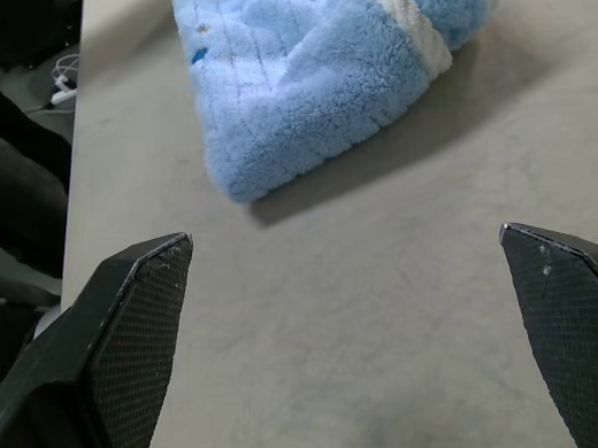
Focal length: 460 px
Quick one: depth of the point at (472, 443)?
11.3 cm.
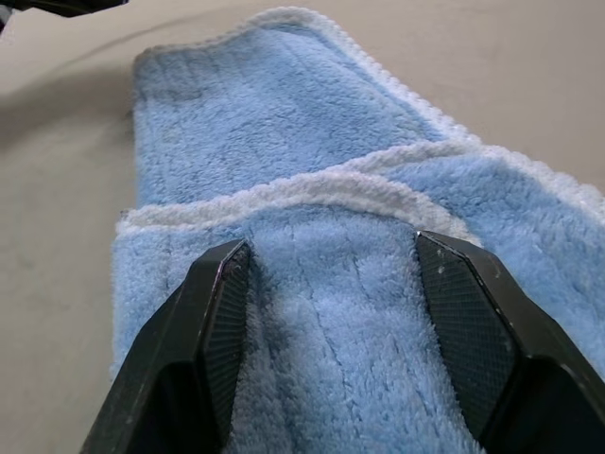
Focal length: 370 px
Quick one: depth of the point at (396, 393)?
7.6 cm.
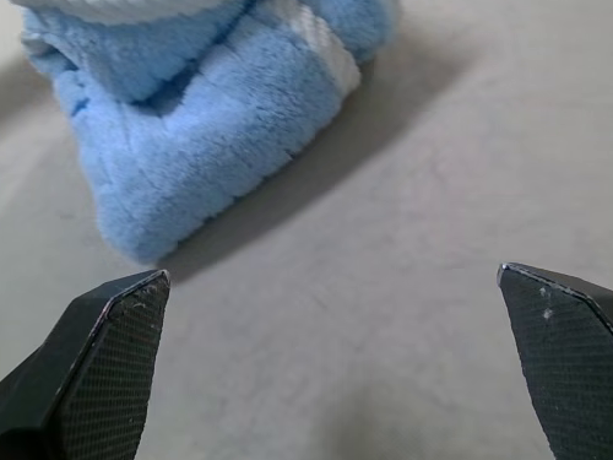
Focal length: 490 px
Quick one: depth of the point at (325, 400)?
12.6 cm.
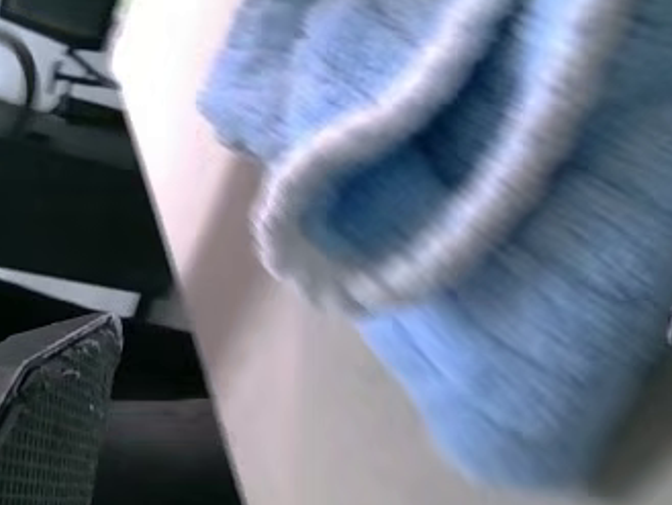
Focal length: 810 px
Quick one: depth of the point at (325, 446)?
19.5 cm.
